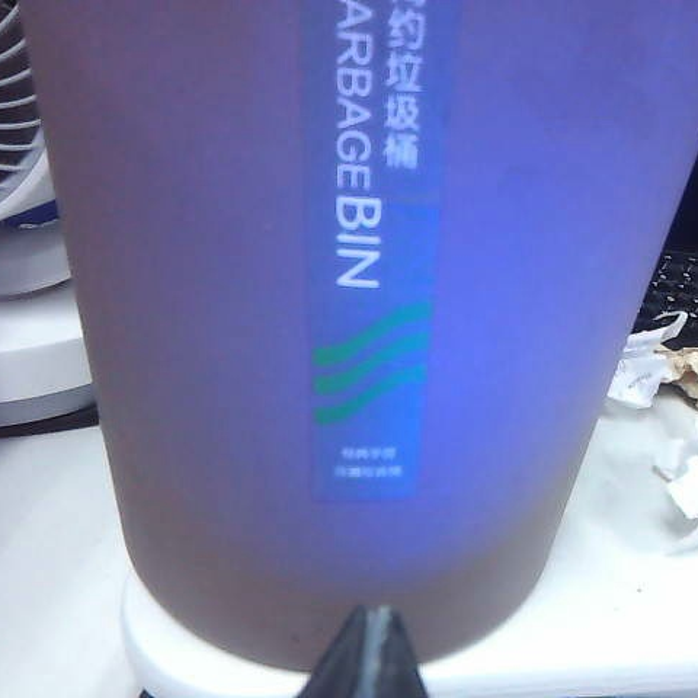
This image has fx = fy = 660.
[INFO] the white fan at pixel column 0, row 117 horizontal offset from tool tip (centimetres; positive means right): -19
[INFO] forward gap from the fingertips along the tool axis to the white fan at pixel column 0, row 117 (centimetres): 25
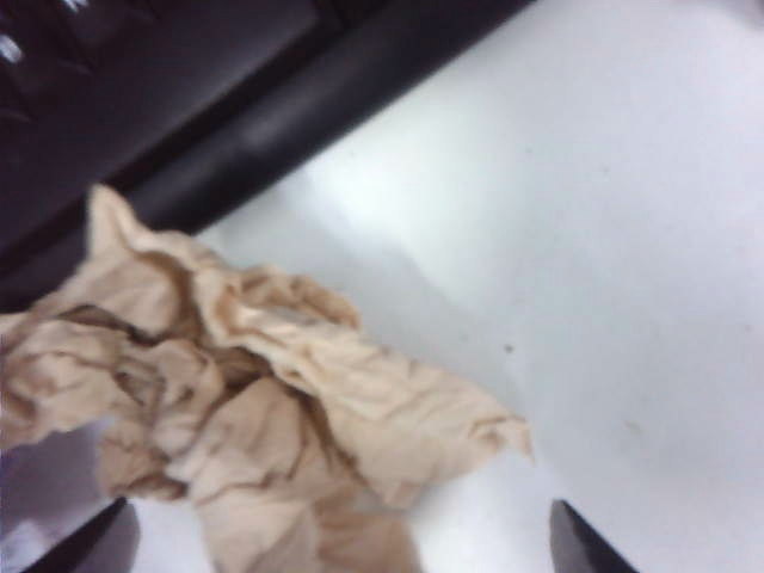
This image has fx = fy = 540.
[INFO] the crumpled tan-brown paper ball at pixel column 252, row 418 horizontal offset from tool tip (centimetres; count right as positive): -2
